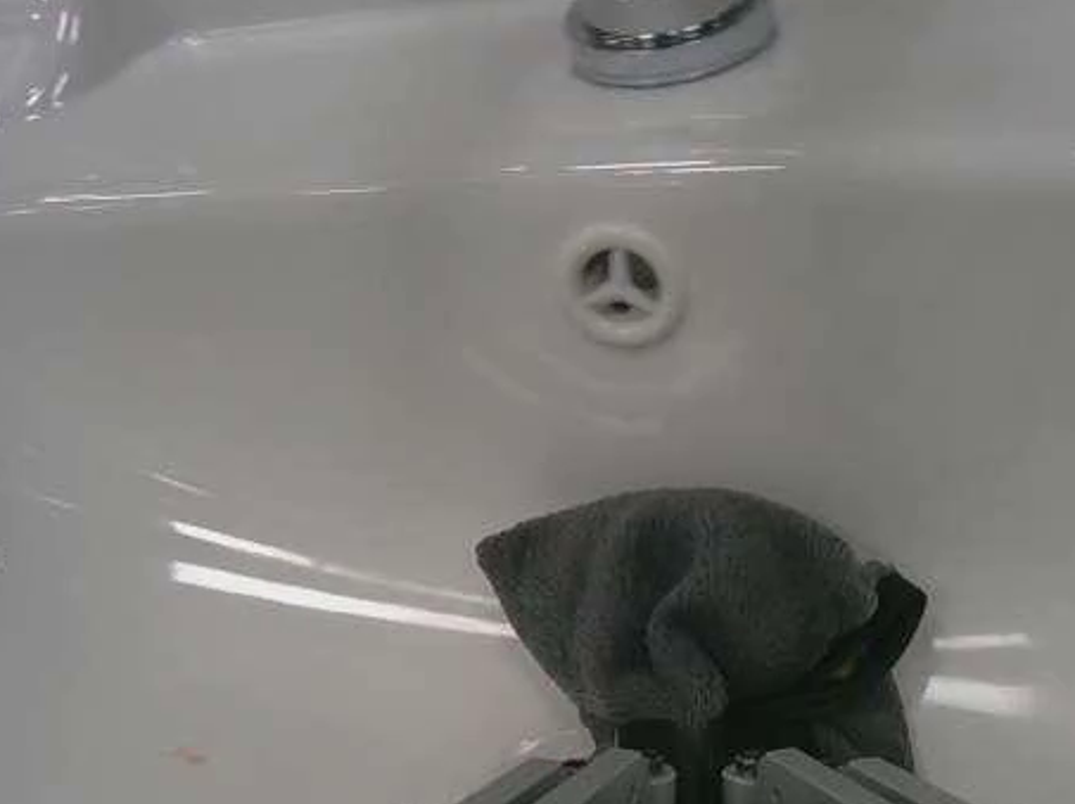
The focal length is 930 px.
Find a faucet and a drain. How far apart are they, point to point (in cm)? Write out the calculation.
Faucet: at (656, 15), depth ≈ 20.4 cm
Drain: at (622, 283), depth ≈ 20.1 cm
Offset across the image ≈ 6.1 cm
Depth offset = 20.4 - 20.1 = 0.3 cm
Distance = sqrt(offset across the image^2 + depth offset^2) = sqrt(6.1^2 + 0.3^2) = 6.1 cm
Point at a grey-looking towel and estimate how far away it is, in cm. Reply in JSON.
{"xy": [622, 620], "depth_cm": 19.2}
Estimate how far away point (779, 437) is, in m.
0.215
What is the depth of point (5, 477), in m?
0.279
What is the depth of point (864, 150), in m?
0.185
